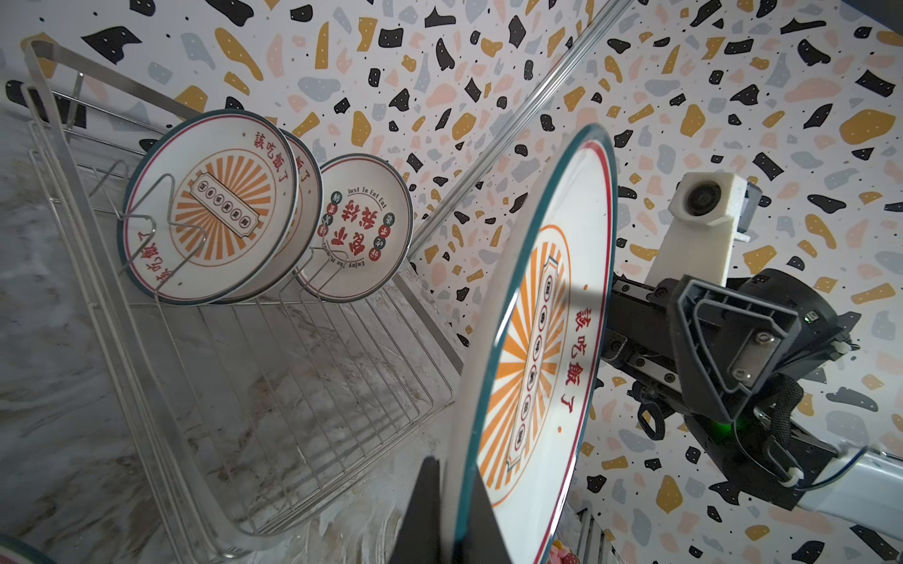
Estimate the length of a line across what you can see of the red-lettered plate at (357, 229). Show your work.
True size ~ 18.8 cm
Edges: (341, 302), (377, 157)
Size in pixels = sqrt((377 - 341)**2 + (302 - 157)**2) = 149 px
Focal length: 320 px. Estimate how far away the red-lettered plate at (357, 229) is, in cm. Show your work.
Distance from the camera = focal length * true size / size in pixels = 320 * 18.8 / 149 = 40.4 cm
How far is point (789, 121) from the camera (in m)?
0.582
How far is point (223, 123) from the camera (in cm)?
29.1
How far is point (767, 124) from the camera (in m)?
0.594
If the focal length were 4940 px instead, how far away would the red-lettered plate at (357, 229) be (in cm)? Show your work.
Distance from the camera = focal length * true size / size in pixels = 4940 * 18.8 / 149 = 623.3 cm
